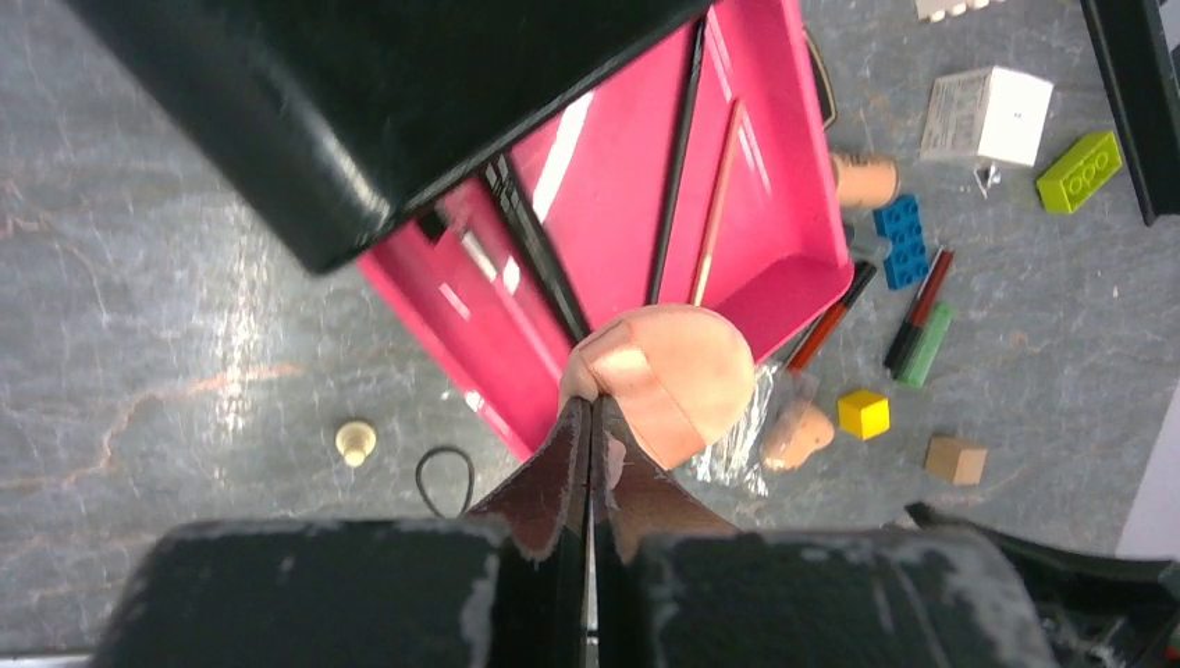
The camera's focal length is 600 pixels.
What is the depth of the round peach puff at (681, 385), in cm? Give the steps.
Physical size ≈ 4.4 cm
Endpoints: (590, 335), (739, 417)
Size in pixels = √((739 − 590)² + (417 − 335)²) = 170 px
Distance = focal length × physical size / size in pixels = 600 × 4.4 / 170 = 15.5 cm
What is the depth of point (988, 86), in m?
0.387
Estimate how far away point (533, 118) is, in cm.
16.0
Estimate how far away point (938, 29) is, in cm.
41.9
